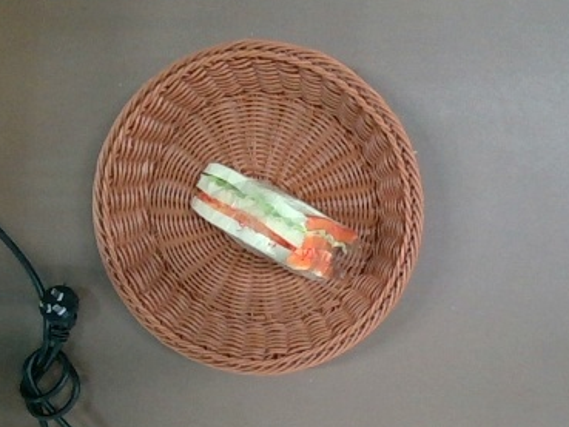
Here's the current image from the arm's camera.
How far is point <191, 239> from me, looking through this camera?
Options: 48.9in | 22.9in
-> 22.9in
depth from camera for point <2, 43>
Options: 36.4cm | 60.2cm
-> 60.2cm
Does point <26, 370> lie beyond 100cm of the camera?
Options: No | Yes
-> No
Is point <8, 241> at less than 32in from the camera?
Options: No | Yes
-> Yes
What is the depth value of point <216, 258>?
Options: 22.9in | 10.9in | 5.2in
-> 22.9in
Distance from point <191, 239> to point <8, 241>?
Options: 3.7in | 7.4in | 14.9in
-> 7.4in
